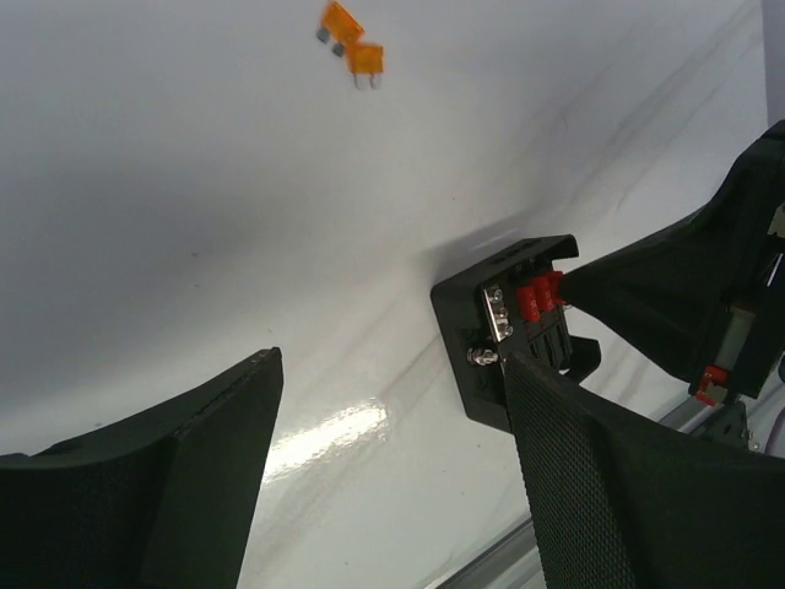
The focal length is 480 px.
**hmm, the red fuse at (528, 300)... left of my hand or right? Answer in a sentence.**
From the hand's current position, the red fuse at (528, 300) is to the right.

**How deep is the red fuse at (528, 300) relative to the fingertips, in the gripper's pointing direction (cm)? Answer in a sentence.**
In the pointing direction, the distance still to close between the jaws and the red fuse at (528, 300) is 8.0 centimeters.

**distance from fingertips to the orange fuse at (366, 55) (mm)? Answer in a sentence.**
From the end effector fingertips to the orange fuse at (366, 55) it is 153 millimeters.

